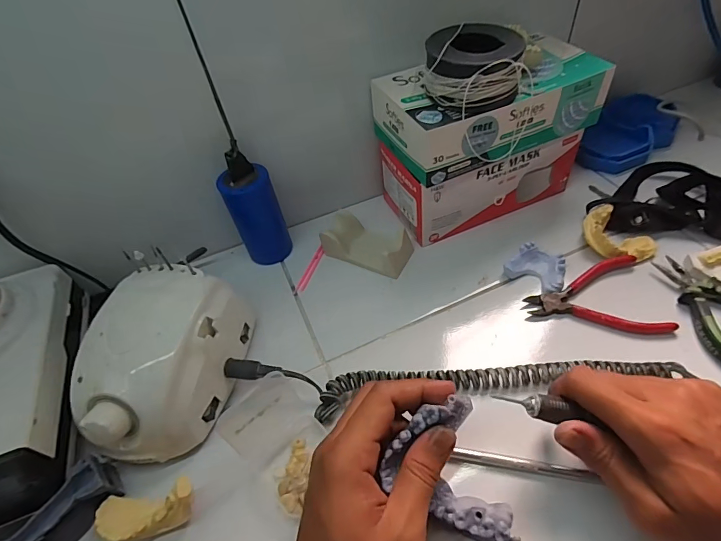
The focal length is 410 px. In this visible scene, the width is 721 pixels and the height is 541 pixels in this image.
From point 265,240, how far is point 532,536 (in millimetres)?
344

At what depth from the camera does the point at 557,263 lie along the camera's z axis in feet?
1.274

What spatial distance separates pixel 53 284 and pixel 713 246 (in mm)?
632

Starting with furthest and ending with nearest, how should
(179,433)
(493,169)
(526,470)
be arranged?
(493,169) > (179,433) > (526,470)

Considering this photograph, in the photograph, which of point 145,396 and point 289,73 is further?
point 289,73

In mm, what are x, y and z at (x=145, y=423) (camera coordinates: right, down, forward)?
(-153, 109, 303)

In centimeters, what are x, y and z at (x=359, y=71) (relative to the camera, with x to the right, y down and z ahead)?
(0.0, -25.2, 51.6)

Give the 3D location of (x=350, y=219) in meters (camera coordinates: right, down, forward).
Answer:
(-0.010, -0.057, 0.456)

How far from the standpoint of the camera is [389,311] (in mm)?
537

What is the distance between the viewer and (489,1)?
0.464 m

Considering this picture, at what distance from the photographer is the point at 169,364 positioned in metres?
0.309

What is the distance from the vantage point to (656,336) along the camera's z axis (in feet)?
1.131

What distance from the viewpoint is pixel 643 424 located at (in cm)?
22.3

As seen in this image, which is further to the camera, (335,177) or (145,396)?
(335,177)

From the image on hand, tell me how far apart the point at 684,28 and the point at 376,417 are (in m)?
0.597

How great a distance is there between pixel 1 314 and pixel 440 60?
15.88 inches

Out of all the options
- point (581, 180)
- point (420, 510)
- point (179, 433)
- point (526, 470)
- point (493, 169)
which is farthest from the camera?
point (581, 180)

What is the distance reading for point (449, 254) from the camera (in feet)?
1.757

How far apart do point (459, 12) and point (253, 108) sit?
272 mm

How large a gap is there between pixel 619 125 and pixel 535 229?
17.0 centimetres

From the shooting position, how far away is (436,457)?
24.6 centimetres

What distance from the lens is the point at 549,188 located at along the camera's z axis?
455 mm

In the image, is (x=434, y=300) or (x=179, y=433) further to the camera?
(x=434, y=300)
